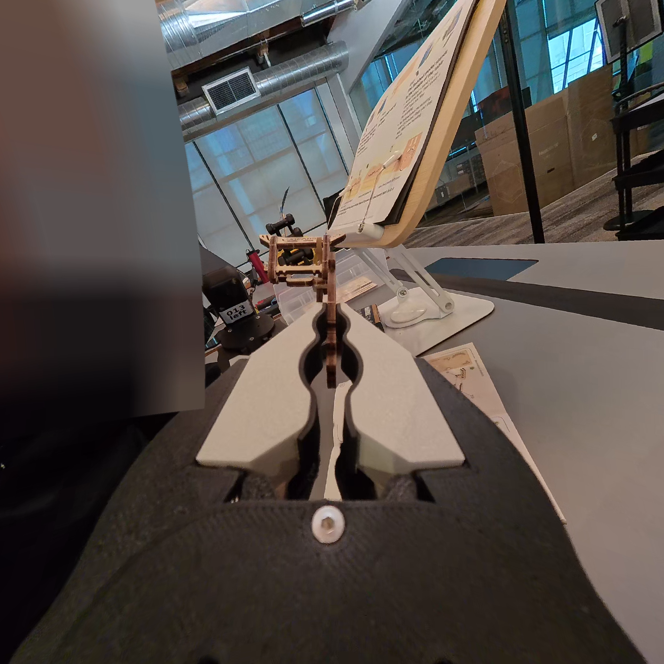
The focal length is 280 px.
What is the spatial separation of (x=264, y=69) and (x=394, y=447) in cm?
588.4

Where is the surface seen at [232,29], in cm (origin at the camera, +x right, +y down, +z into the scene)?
(-95.5, -291.5, 268.5)

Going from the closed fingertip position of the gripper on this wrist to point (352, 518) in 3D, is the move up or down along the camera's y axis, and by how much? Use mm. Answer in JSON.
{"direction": "down", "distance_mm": 49}

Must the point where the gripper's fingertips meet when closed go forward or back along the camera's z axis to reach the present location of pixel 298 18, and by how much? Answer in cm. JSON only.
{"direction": "forward", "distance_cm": 338.6}

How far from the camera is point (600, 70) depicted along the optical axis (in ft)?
8.54

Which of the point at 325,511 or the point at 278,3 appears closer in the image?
the point at 325,511

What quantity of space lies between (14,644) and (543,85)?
6.42 m

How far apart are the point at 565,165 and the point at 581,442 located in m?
3.81

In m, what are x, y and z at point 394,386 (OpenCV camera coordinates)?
(0.019, 0.016, 0.084)

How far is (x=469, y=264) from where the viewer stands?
577 mm

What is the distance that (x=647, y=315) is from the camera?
262 mm

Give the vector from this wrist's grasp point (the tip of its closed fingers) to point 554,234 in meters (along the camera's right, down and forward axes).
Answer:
(1.737, -0.749, 2.026)

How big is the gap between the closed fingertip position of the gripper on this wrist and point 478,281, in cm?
42.4

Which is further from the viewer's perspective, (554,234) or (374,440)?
(554,234)

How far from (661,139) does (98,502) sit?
506.8 centimetres

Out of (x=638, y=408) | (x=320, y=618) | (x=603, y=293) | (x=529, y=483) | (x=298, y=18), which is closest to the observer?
(x=320, y=618)

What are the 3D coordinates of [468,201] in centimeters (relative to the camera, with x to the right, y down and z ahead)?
(235.2, -225.1, 480.3)

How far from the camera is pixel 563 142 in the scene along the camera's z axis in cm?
272.2

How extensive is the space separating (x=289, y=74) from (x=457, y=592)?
5454 millimetres

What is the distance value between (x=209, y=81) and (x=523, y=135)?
177.11 inches

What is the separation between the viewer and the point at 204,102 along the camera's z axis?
3798 mm

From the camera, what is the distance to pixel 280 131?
4.81 m

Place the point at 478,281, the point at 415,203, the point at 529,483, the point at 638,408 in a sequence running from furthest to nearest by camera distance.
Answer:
the point at 478,281 → the point at 415,203 → the point at 638,408 → the point at 529,483

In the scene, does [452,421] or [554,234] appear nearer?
[452,421]

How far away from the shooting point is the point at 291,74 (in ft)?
13.11

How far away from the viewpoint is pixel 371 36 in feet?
11.62

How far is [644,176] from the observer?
1312mm
